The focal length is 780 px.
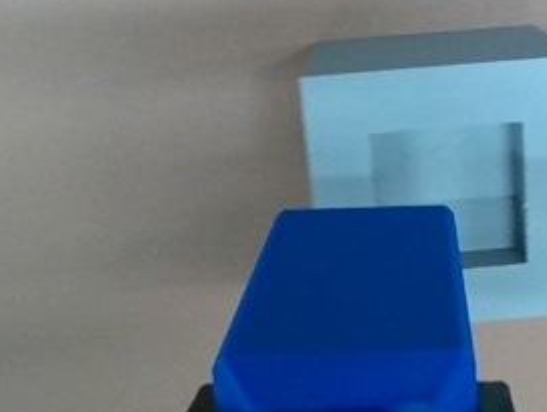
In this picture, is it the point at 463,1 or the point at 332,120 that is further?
the point at 463,1

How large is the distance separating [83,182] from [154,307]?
6.4 cm

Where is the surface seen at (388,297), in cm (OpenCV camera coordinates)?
(2.3, 1.8, 15.7)

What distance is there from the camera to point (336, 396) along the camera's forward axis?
13.7 cm

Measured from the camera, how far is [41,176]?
13.72 inches

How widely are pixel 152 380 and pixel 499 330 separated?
0.160 metres

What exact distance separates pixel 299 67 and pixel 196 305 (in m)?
0.118

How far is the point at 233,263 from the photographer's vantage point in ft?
1.157

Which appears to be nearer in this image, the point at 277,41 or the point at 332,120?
the point at 332,120

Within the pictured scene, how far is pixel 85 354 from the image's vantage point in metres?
0.376

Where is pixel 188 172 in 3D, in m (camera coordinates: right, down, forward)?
(-0.035, -0.015, 0.341)

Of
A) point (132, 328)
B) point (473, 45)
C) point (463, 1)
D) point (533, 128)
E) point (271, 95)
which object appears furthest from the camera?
point (132, 328)

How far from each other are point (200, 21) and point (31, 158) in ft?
0.307

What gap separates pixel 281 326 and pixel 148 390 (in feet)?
0.794

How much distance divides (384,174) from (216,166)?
10.0 centimetres

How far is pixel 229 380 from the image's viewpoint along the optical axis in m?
0.143

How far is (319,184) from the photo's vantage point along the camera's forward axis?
25.6 centimetres

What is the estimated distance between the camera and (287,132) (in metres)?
0.329

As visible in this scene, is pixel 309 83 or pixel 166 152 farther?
pixel 166 152

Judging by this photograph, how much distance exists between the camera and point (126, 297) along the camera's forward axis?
0.364 m

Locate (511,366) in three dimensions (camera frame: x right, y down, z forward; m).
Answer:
(0.110, 0.075, 0.355)

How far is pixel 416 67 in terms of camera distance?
0.238 meters

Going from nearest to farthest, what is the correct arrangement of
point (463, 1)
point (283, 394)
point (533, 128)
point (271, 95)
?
point (283, 394) < point (533, 128) < point (463, 1) < point (271, 95)
